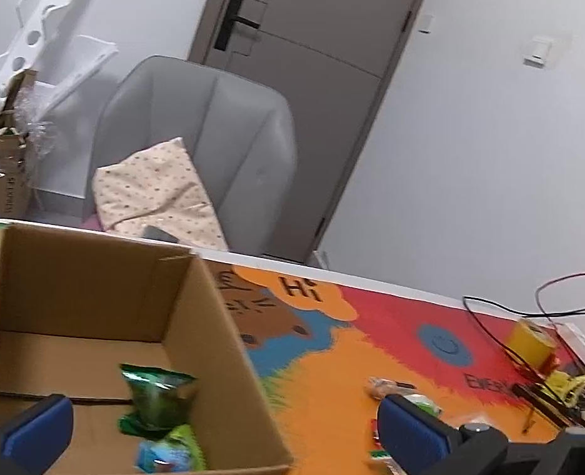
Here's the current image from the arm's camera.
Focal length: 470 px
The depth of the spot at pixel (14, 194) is 60.3 in.
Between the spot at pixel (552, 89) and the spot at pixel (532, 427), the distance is 42.0 in.
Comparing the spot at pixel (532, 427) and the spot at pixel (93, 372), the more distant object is the spot at pixel (532, 427).
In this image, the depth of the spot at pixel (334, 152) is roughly 86.0 in.
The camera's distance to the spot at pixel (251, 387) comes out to 10.3 in.
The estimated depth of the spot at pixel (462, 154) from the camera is 60.7 in.
